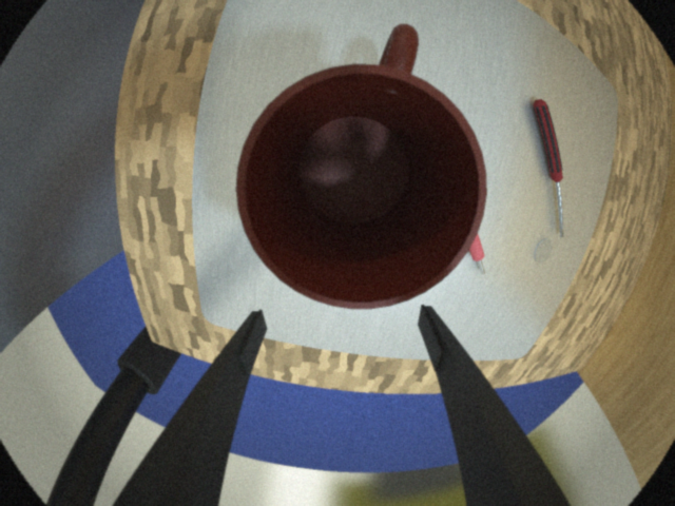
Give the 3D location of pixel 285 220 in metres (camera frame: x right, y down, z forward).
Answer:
(-0.023, -0.014, 0.102)

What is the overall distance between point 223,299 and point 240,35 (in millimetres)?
219

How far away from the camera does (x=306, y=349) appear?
222mm

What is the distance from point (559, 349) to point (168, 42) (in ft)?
1.938

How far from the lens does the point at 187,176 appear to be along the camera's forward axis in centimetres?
15.4

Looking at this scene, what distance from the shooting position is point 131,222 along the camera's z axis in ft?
0.559

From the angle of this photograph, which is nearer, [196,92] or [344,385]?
[196,92]

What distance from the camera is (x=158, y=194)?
6.29 inches

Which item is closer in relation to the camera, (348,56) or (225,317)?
(348,56)

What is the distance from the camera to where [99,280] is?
1343 mm

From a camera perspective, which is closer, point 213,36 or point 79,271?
point 213,36

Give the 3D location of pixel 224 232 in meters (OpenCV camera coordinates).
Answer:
(-0.088, -0.016, 0.172)

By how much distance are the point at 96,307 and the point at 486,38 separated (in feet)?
9.780

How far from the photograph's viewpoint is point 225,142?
5.66 inches

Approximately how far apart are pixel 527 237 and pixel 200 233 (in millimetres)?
280

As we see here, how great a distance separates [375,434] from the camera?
2.052m

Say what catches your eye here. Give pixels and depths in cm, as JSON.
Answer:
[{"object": "screwdriver", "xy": [551, 150], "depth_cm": 12.3}, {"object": "mug", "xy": [362, 182], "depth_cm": 15.1}, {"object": "plug", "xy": [478, 253], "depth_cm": 16.2}]

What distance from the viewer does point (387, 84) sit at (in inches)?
2.31
